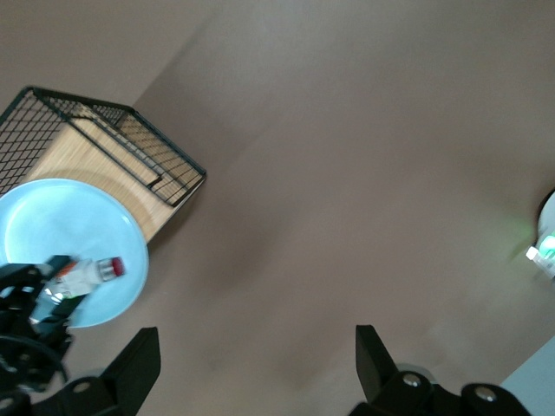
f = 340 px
Input: Point <396, 159> is how far from the camera?
Output: roughly 57 cm
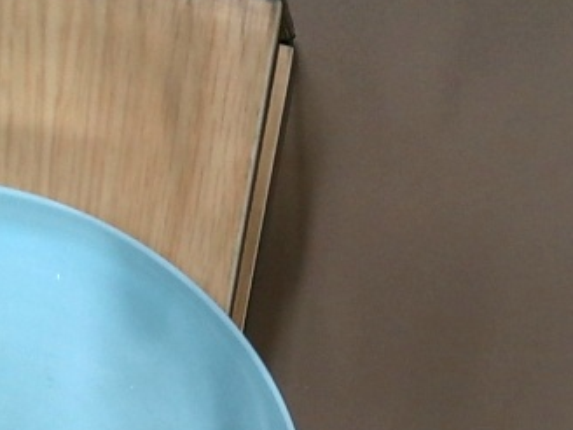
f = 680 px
Input: Point <254, 159> is how far from the camera?
Output: roughly 18 cm
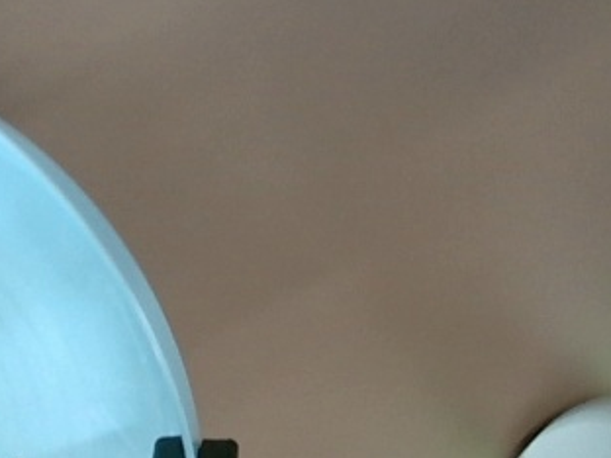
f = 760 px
Input: Point <130, 73> is how far from the camera?
Output: roughly 51 cm
